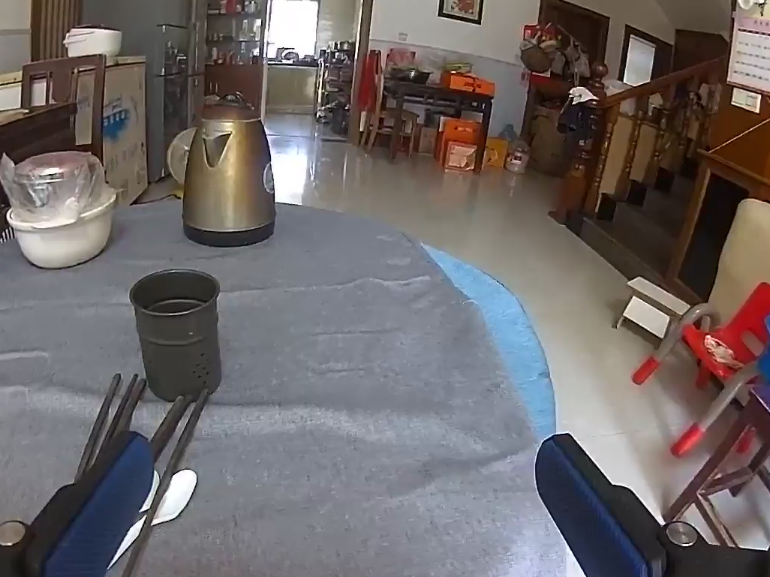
Quick one: depth of the dark perforated utensil holder? In centimeters, please. Digits only.
37.1

Longest side of the dark perforated utensil holder — how long? In centimeters, please. Digits only.
12.0

What is the distance between the camera and the dark chopstick located at (194, 419)? In centimeters, please. Digits only.
38.1

How far off is the spoon from whoever took this picture? In centimeters, please. Digits only.
32.1

